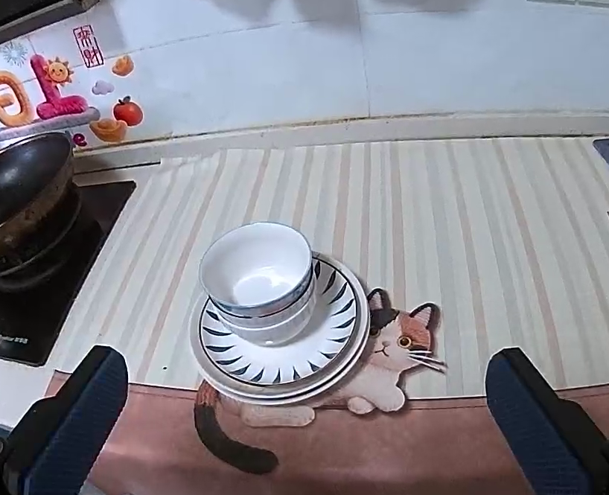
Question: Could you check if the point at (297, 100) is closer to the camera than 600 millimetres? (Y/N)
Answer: N

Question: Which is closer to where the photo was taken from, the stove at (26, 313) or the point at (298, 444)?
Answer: the point at (298, 444)

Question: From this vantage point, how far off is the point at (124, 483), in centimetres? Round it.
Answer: ~52 centimetres

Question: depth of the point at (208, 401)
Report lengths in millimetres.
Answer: ~500 millimetres

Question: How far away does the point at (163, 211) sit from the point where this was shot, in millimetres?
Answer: ~765 millimetres

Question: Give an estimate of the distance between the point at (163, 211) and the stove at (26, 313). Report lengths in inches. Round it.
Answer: ~12 inches

